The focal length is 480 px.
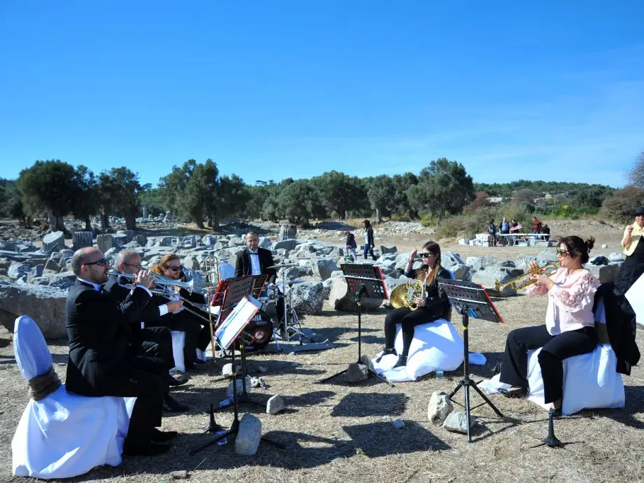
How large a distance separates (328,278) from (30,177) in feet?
124

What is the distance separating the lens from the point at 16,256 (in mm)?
20643

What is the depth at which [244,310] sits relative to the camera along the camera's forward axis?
477 cm

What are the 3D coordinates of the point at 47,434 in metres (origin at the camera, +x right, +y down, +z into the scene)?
(-2.19, 1.55, 3.94)

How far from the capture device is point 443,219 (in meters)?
37.8

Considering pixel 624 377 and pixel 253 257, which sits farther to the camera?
pixel 253 257

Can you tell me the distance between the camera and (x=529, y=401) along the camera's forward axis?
5.18 meters

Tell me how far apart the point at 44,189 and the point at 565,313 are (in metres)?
45.0

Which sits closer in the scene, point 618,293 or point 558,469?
point 558,469

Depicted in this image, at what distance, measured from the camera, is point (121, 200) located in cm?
4673

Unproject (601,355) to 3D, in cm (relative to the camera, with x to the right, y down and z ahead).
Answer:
(280, 115, 477)

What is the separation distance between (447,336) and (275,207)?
51.0 m

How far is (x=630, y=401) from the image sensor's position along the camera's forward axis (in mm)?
5117

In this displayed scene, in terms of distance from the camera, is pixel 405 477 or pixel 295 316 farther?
pixel 295 316

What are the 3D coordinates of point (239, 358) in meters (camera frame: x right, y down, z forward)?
(-1.27, 1.78, 7.44)

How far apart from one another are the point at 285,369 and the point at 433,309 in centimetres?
225

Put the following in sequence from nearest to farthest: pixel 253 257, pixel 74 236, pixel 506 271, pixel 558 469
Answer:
pixel 558 469, pixel 253 257, pixel 506 271, pixel 74 236

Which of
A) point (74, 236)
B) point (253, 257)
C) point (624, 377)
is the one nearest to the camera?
point (624, 377)

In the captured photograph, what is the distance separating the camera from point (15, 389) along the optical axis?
616 cm

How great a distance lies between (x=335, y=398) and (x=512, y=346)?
6.83 feet

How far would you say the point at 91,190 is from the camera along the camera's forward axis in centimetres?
4427

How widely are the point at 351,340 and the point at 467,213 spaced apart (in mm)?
29718

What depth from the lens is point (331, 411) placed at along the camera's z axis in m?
5.22
